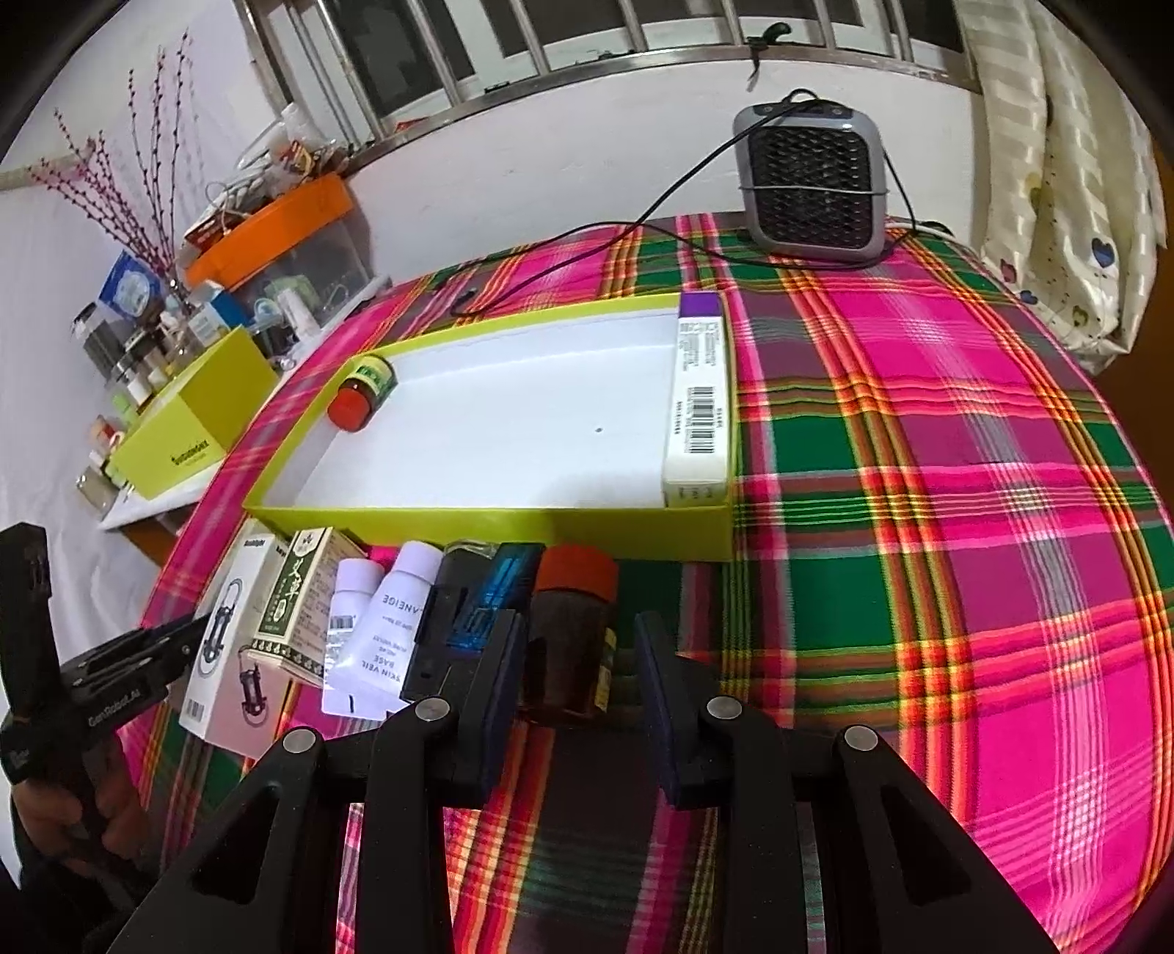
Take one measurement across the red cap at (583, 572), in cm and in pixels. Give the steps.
Real size ~ 2.6 cm
Opposite edges: (540, 565), (618, 578)
Size in pixels = sqrt((618 - 540)**2 + (578 - 565)**2) = 79 px
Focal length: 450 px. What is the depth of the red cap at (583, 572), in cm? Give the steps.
Distance = focal length * real size / size in pixels = 450 * 2.6 / 79 = 14.8 cm
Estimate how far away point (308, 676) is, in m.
0.160
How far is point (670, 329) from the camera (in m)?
0.242
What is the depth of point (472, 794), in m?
0.065
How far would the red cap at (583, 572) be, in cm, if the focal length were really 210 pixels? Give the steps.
Distance = focal length * real size / size in pixels = 210 * 2.6 / 79 = 6.9 cm
